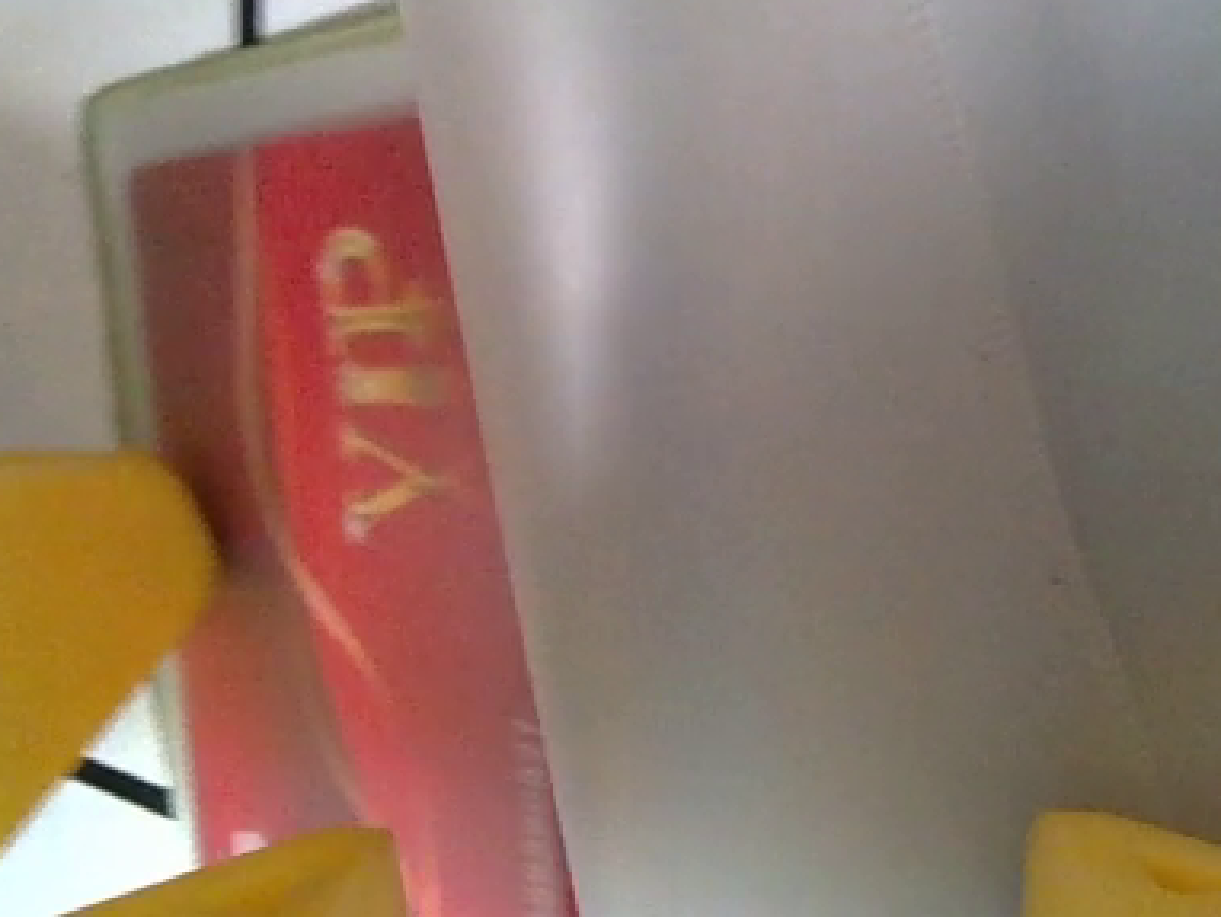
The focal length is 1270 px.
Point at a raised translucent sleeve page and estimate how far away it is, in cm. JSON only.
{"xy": [746, 541], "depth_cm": 9.9}
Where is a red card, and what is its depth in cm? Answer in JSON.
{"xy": [327, 605], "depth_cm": 12.9}
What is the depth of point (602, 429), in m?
0.10
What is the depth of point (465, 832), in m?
0.12
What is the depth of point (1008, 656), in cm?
9.7
